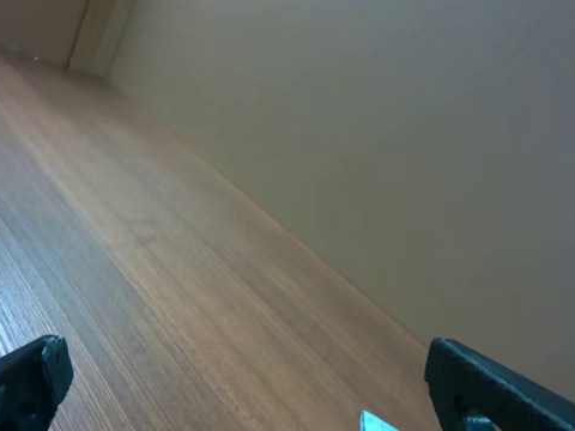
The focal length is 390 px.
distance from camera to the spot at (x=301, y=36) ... 686 millimeters
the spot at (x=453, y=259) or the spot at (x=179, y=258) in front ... The spot at (x=179, y=258)
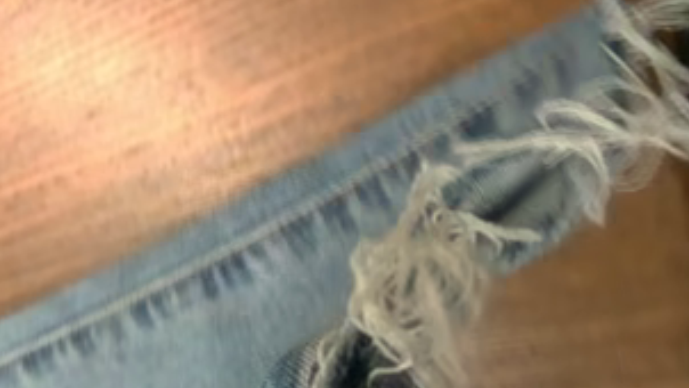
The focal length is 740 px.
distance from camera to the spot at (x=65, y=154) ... 214 millimeters
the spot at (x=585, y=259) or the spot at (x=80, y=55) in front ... The spot at (x=585, y=259)
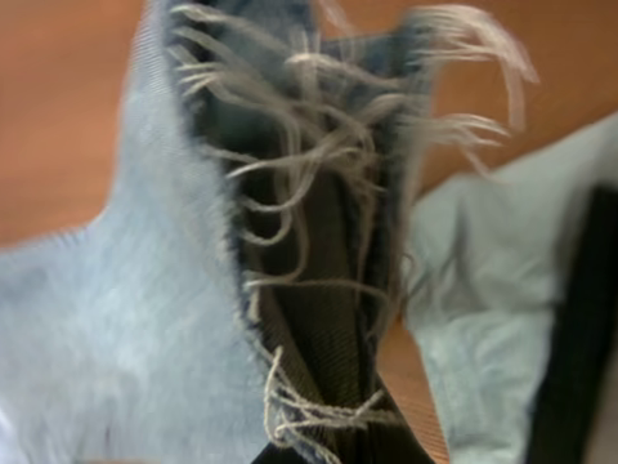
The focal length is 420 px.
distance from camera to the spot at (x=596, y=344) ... 169 millimeters
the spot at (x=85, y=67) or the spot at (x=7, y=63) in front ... The spot at (x=85, y=67)
